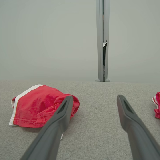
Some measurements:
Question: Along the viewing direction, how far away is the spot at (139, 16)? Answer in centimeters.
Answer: 57.8 cm.

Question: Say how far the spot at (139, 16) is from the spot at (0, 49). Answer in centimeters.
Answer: 97.3 cm.

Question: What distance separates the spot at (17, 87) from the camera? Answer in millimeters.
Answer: 514 mm.

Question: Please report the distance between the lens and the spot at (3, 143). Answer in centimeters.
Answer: 25.8 cm.

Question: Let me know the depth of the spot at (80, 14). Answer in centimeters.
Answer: 65.4 cm.

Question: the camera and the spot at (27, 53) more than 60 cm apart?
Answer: Yep.

